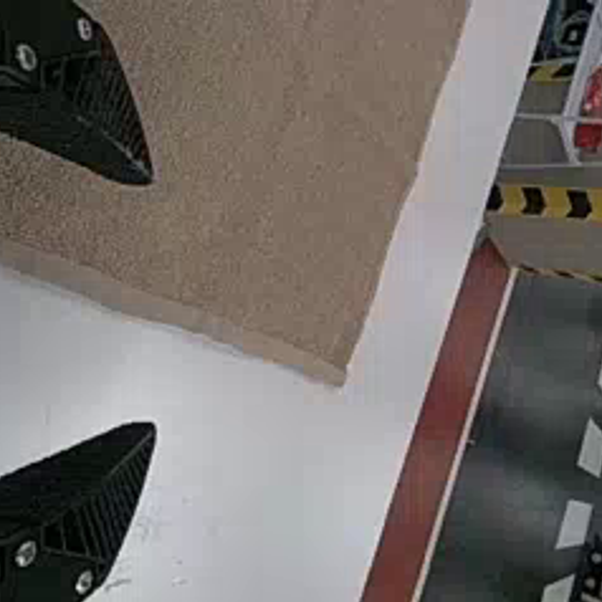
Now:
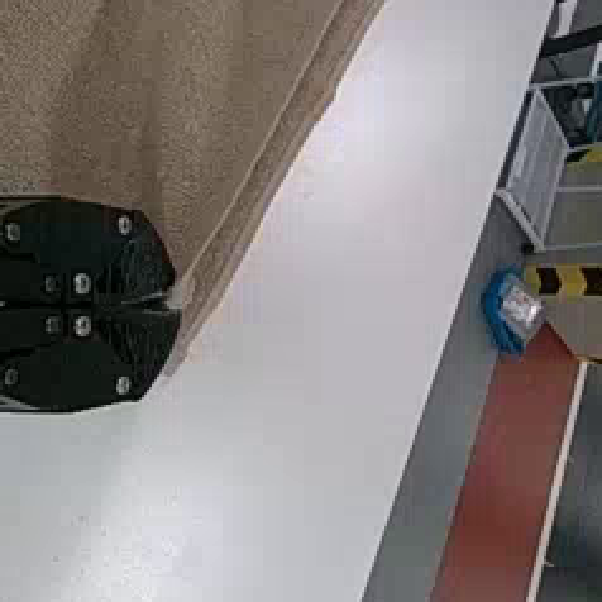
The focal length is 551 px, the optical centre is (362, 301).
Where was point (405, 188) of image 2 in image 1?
[432, 219]
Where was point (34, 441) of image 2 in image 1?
[233, 449]
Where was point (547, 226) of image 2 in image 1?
hidden
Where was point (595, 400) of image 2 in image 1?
[520, 301]
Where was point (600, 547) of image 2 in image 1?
[513, 425]
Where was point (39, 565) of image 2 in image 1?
[236, 520]
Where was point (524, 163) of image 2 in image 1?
hidden
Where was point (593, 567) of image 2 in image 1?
[505, 441]
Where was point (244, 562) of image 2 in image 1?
[330, 499]
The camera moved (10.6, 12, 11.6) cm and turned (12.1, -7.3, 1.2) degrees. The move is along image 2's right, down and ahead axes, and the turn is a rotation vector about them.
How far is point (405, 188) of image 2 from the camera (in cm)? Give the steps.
In image 1: (432, 219)
Lens distortion: small
Corrected for the turn = (432, 219) rotated by (-12.1, 7.3, -1.2) degrees = (504, 333)
Parallax in y = 333 - 188 = 145 px
Pixels from centre = 333 - 301 = 32 px
Depth = (focal length * move down - pixels from centre * move ahead) / parallax = (551 * 12 - 32 * 11.6) / 145 = (6612 - 371.2) / 145 = 6240.8 / 145 = 43.0 cm
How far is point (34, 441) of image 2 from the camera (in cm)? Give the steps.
In image 1: (233, 449)
Lens distortion: small
Corrected for the turn = (233, 449) rotated by (-12.1, 7.3, -1.2) degrees = (302, 581)
Parallax in x = 302 - 34 = 268 px
Pixels from centre = 302 - 362 = -60 px
Depth = (focal length * move right - pixels from centre * move ahead) / parallax = (551 * 10.6 - (-60) * 11.6) / 268 = (5840.6 - (-696)) / 268 = 6536.6 / 268 = 24.4 cm
